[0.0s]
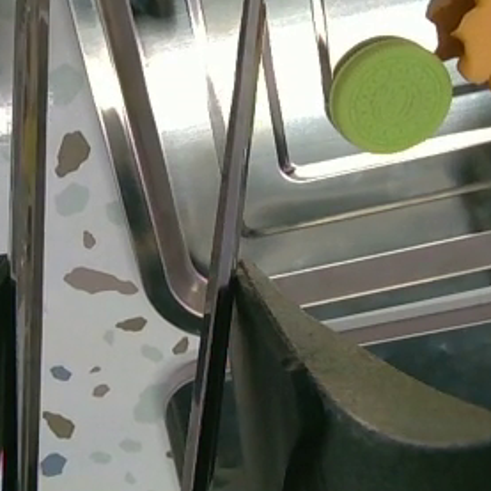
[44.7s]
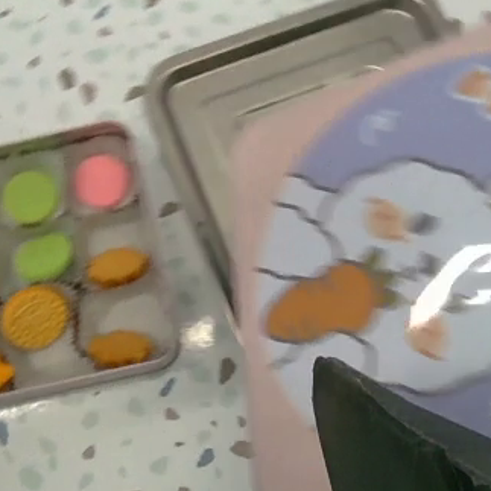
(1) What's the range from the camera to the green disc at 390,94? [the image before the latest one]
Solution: The camera is 10.1 in from the green disc at 390,94.
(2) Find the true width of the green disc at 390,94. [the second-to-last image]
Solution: I'd say 1.8 in.
